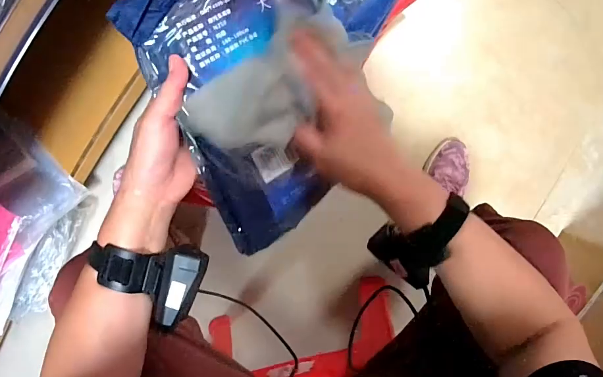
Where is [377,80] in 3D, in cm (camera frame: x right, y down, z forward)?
(17.7, -24.3, 88.8)

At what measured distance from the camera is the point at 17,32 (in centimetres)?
31.2

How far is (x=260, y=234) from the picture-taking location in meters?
0.38

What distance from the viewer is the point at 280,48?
1.074 ft

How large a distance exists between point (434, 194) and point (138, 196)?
0.25 m

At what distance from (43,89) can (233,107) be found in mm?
604

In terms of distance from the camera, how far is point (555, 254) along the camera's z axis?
36.9 centimetres

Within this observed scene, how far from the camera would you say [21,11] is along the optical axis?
0.30 m

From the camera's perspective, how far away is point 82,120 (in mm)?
708

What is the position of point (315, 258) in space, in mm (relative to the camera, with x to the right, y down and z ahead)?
(32, 150, 862)

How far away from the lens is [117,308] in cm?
30.0

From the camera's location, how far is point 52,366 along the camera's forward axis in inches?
10.98

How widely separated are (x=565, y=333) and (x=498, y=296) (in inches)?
2.96

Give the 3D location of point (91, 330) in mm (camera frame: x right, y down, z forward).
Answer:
(-171, 119, 289)

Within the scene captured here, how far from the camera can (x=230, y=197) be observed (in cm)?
36.2
